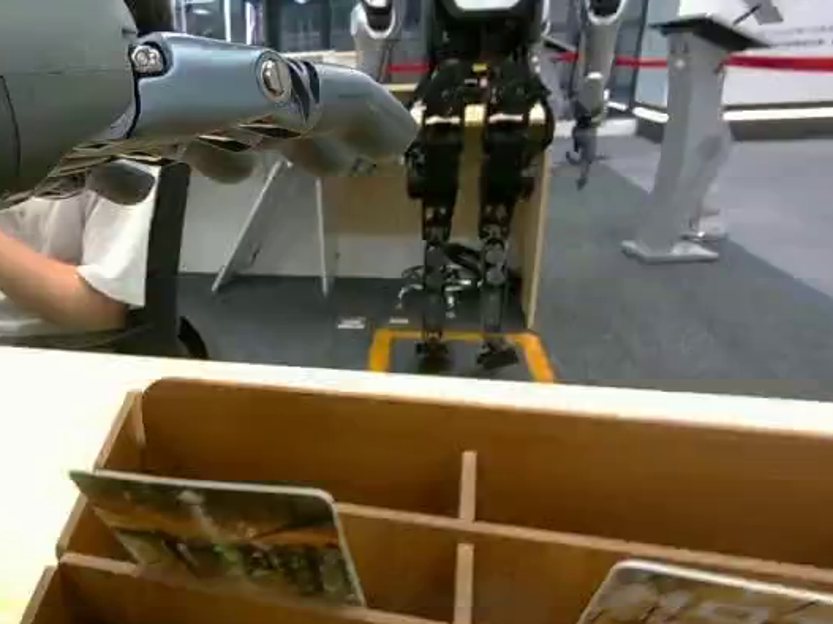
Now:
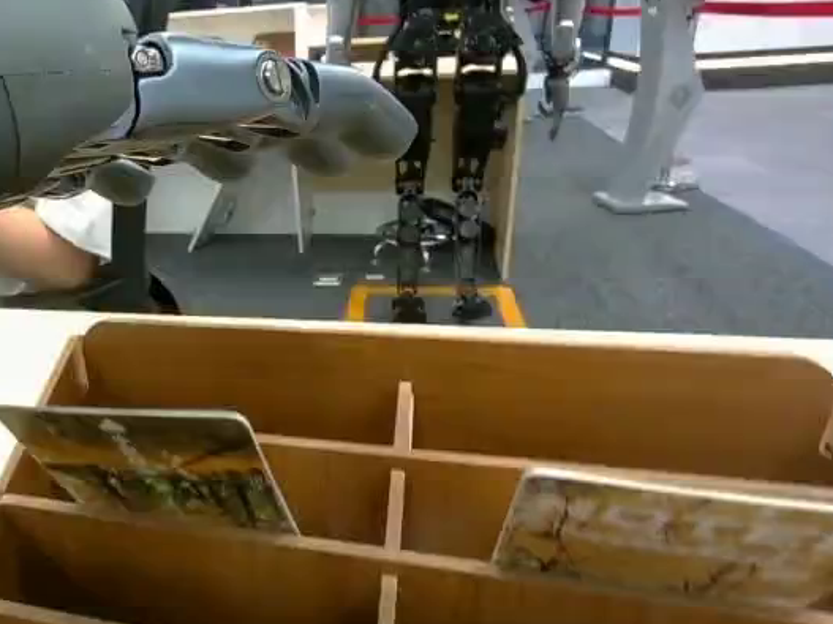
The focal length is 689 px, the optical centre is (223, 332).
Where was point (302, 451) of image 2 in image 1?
[365, 519]
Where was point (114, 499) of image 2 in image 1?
[179, 564]
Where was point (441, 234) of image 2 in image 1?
[466, 280]
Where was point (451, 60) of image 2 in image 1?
[478, 110]
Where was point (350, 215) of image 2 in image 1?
[374, 259]
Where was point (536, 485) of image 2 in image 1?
[628, 576]
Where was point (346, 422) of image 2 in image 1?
[402, 487]
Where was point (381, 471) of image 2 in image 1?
[446, 543]
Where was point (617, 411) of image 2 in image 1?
[686, 489]
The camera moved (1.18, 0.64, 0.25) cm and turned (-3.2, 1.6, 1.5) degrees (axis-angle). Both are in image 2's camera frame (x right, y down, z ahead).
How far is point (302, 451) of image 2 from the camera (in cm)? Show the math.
Match in image 1: (365, 519)
Lens distortion: small
Without the rotation = (365, 519) rotated by (3.2, -1.6, -1.5) degrees = (348, 474)
Parallax in x = 348 - 302 = 46 px
Pixels from centre = 348 - 223 = 125 px
Depth = (focal length × move right - pixels from centre × move ahead) / parallax = (689 × 1.18 - 125 × 0.25) / 46 = (813.02 - 31.25) / 46 = 781.77 / 46 = 17.0 cm
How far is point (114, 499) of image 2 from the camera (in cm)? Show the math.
Match in image 1: (179, 564)
Lens distortion: small
Without the rotation = (179, 564) rotated by (3.2, -1.6, -1.5) degrees = (166, 524)
Parallax in x = 166 - 114 = 52 px
Pixels from centre = 166 - 223 = -57 px
Depth = (focal length × move right - pixels from centre × move ahead) / parallax = (689 × 1.18 - (-57) × 0.25) / 52 = (813.02 - (-14.25)) / 52 = 827.27 / 52 = 15.9 cm
